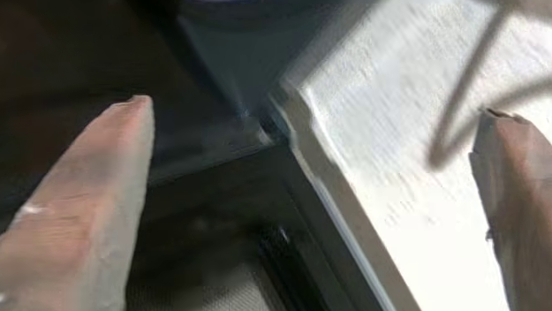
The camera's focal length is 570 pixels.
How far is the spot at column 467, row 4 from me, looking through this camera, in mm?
272
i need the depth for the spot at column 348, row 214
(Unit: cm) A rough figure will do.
35
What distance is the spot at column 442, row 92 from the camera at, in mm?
292
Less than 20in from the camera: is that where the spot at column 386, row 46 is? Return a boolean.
true
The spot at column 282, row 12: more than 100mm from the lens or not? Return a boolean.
true
